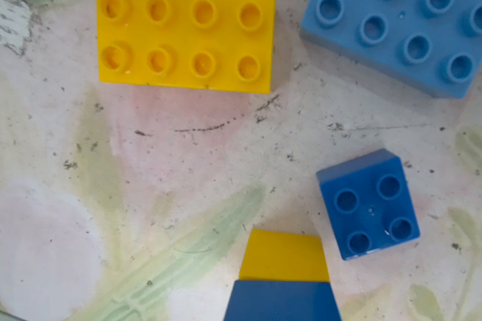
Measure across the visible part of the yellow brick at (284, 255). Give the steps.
True span ≈ 3.1 cm
Opposite edges: (244, 254), (325, 257)
Span in the image = √((325 − 244)² + (257 − 254)²) = 81 px
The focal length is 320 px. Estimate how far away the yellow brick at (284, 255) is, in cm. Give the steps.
Depth = focal length × true span / span in the image = 320 × 3.1 / 81 = 12.2 cm
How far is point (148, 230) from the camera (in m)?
0.150
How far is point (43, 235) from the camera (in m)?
0.153
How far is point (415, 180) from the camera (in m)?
0.141
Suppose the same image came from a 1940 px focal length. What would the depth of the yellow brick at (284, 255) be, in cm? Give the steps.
Depth = focal length × true span / span in the image = 1940 × 3.1 / 81 = 74.2 cm
